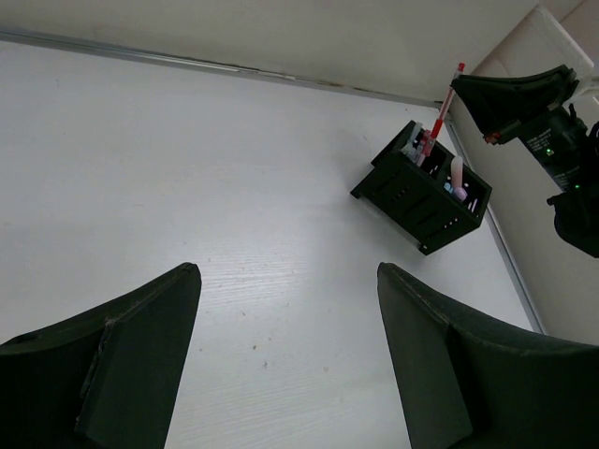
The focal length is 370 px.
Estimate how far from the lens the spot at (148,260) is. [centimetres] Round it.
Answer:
About 48 centimetres.
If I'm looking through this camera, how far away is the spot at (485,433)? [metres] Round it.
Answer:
About 0.07 metres.
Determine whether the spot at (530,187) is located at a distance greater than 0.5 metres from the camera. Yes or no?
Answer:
Yes.
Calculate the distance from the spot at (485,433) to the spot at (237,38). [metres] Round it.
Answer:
About 0.72 metres.
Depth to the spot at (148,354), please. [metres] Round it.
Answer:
About 0.10 metres.
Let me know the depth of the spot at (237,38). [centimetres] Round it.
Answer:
About 66 centimetres.
